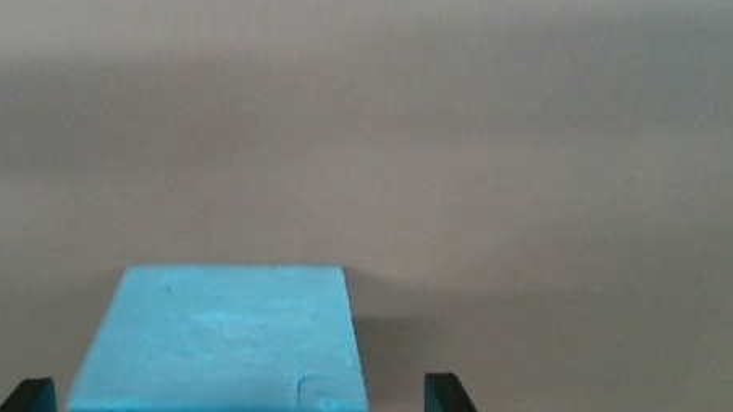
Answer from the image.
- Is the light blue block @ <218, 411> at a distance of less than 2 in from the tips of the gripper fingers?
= yes
